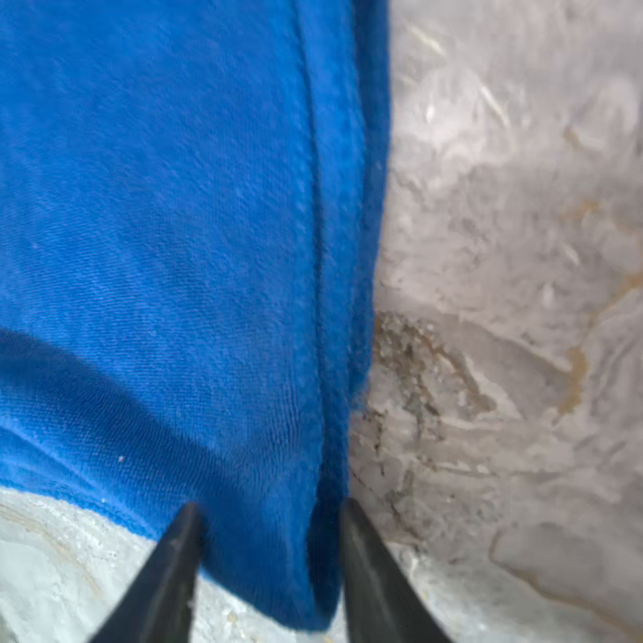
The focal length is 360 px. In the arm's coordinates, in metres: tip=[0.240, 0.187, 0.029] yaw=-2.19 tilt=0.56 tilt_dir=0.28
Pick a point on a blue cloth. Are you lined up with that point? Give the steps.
Blue cloth: at (84, 223)
Going straight down, the gripper lands at: (273, 511)
Offset right in the picture ≈ -0.064 m
Offset up in the picture ≈ 0.075 m
Picture right, in the arm's axes = (cos(yaw), sin(yaw)) = (cos(-2.19), sin(-2.19)) = (-0.580, -0.814)
Picture up, in the arm's axes = (-sin(yaw), cos(yaw)) = (0.814, -0.580)
Move = offset right * picture right + offset up * picture up = -0.064 * (-0.580, -0.814) + 0.075 * (0.814, -0.580) = (0.098, 0.009) m
New position = tip + move = (0.240, 0.187) + (0.098, 0.009) = (0.338, 0.196) m
Length of the move = sqrt(0.098^2 + 0.009^2) = 0.098 m
Lined up (within 0.02 m)? 0.098 >= 0.02, so no
